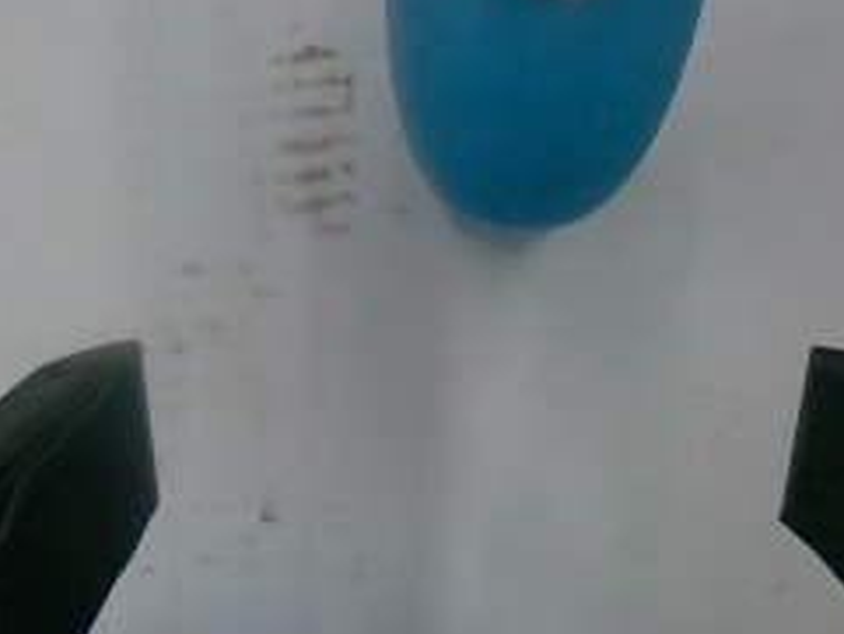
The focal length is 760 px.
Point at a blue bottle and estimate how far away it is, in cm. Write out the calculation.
Position in the image: (534, 71)
Edge pixels: (393, 68), (681, 68)
Apparent span = 681 − 393 = 288 px
Real span ≈ 4.7 cm
Distance from the camera = focal length × real span / apparent span = 760 × 4.7 / 288 = 12.4 cm
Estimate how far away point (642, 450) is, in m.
0.29
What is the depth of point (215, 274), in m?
0.30
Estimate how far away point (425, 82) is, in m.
0.12
